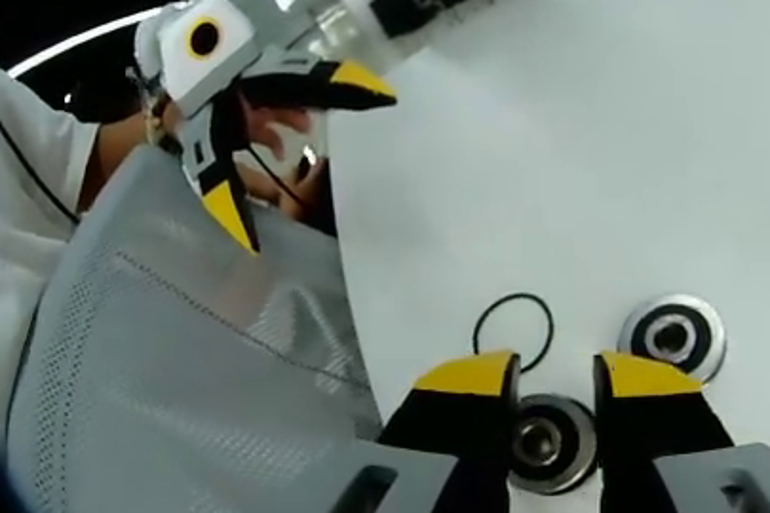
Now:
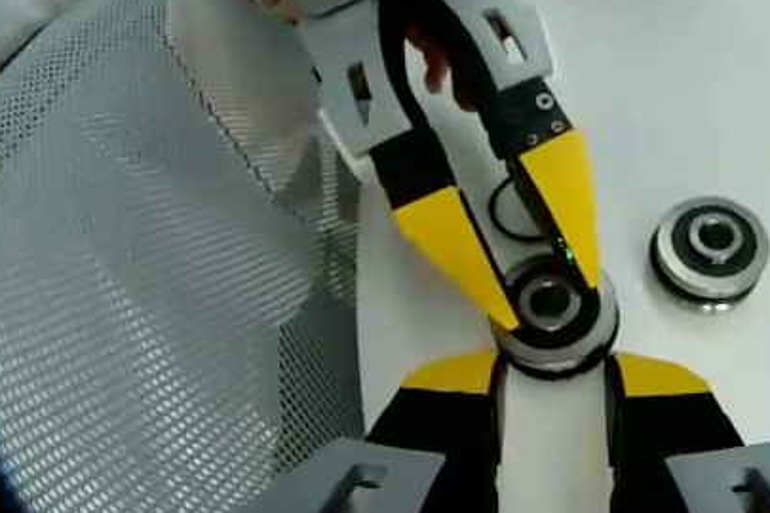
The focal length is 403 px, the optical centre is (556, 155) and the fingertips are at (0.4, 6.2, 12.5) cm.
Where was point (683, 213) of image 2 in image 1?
[637, 323]
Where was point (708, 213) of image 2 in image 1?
[659, 318]
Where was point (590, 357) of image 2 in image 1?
[576, 481]
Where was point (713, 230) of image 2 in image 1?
[667, 335]
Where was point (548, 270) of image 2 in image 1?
[531, 414]
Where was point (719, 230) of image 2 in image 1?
[672, 333]
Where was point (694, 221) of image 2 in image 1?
[648, 330]
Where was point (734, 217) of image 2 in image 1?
[685, 312]
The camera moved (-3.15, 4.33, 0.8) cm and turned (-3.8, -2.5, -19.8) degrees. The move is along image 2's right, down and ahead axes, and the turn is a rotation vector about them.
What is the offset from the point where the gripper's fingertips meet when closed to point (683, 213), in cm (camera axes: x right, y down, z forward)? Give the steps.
Same point in image 1: (637, 323)
Lens distortion: too large to triangulate
Depth ≈ 14.3 cm
Right of the camera ≈ 4.7 cm
Down from the camera ≈ 2.2 cm
Offset = (right, down, depth) - fingertips = (4.7, 2.2, 14.3) - (0.4, 6.2, 12.5) = (4.3, -4.0, 1.8) cm
Between the fingers? no
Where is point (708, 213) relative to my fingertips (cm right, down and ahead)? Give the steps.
Same point in image 1: (659, 318)
Lens distortion: too large to triangulate
Depth ≈ 13.9 cm
Right of the camera ≈ 5.6 cm
Down from the camera ≈ 2.1 cm
Offset = (right, down, depth) - fingertips = (5.6, 2.1, 13.9) - (0.4, 6.2, 12.5) = (5.2, -4.1, 1.4) cm
Between the fingers? no
